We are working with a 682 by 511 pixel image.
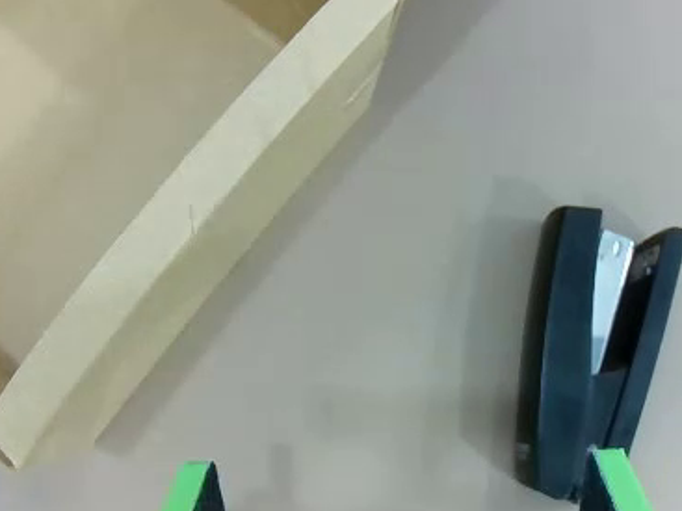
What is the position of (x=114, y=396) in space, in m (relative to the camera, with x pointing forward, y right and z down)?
(0.224, -0.080, 0.049)

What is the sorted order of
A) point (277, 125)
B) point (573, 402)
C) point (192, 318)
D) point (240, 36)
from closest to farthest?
point (277, 125) < point (573, 402) < point (192, 318) < point (240, 36)

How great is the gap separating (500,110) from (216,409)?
0.570 ft

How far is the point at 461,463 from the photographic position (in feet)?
0.845

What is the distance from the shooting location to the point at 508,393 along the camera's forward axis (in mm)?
264

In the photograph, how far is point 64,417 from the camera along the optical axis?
17.9 centimetres

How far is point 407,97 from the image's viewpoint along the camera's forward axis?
284mm

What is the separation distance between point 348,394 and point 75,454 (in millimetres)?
112

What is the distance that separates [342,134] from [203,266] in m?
0.091

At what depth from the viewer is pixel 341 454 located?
0.255m

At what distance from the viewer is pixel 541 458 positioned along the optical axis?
233mm

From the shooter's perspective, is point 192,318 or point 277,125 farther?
point 192,318

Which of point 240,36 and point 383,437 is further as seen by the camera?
point 240,36

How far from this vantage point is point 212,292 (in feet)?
0.860

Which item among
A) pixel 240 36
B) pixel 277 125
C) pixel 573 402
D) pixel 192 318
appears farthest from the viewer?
pixel 240 36

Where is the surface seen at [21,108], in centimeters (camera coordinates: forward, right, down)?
(27.1, -14.1, -6.5)

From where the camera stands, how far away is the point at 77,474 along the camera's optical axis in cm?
24.6

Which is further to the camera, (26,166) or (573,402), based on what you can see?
(26,166)

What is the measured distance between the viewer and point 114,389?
0.219m

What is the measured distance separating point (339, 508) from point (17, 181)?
0.189 meters

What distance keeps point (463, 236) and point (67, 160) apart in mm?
169

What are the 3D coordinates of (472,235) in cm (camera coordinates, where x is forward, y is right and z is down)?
(27.5, 5.4, -0.9)

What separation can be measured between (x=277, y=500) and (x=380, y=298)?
90 millimetres
